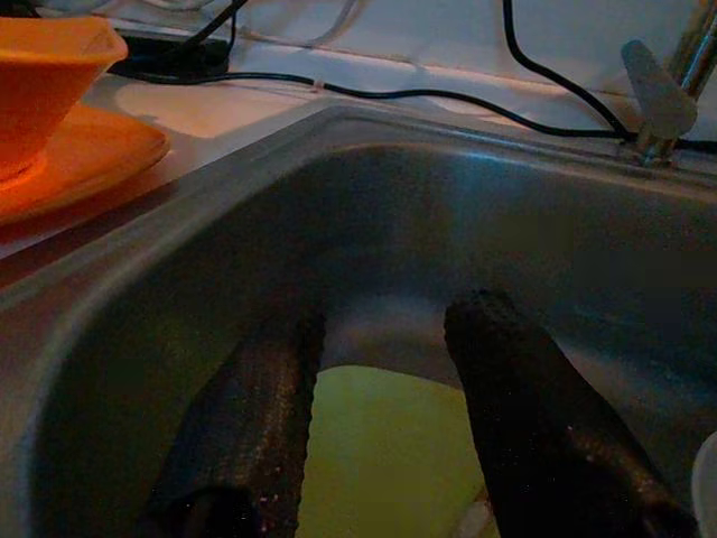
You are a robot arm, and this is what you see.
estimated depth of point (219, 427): 6 cm
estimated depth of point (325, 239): 32 cm
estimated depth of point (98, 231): 18 cm
